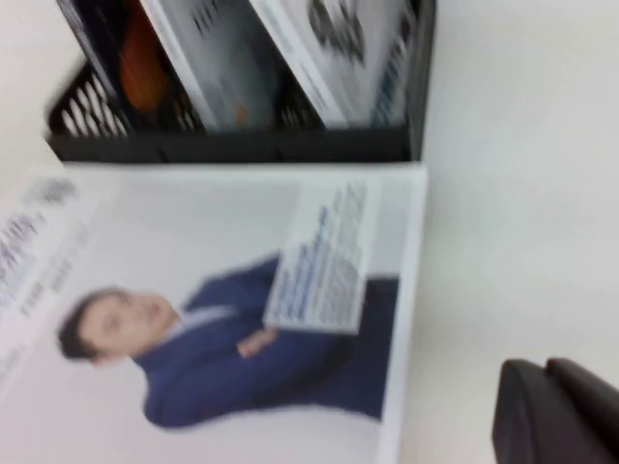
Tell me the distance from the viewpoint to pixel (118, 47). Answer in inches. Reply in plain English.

About 16.9 inches from the camera.

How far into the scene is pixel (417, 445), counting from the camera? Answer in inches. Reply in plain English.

That's 13.0 inches.

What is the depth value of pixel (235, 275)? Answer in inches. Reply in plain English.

The camera is 13.1 inches from pixel (235, 275).

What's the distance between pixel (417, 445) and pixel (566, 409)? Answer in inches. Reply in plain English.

That's roughly 9.9 inches.

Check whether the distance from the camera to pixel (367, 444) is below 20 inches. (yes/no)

yes

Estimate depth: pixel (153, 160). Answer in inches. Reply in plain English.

Roughly 15.9 inches.

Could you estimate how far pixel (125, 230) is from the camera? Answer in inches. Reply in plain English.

About 14.5 inches.

